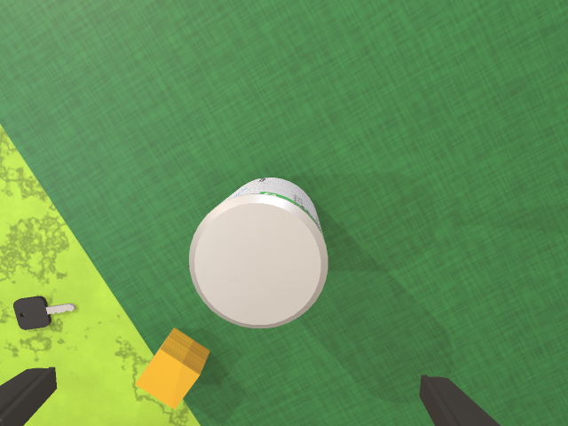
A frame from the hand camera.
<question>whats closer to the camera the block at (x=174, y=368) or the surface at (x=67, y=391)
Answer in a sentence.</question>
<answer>Pretty sure it's the block at (x=174, y=368).</answer>
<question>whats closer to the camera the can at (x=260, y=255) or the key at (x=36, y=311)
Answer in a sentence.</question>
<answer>Pretty sure it's the can.</answer>
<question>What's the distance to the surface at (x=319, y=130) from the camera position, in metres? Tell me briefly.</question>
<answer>Depth: 0.304 m.</answer>
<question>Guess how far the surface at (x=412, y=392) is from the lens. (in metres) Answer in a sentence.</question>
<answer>I'd say 0.338 m.</answer>
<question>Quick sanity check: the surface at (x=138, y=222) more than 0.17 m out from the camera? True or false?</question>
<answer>True</answer>
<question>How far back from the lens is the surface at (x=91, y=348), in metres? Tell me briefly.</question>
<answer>Somewhere near 0.341 m.</answer>
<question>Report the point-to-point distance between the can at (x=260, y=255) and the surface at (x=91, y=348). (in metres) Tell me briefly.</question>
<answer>About 0.222 m.</answer>
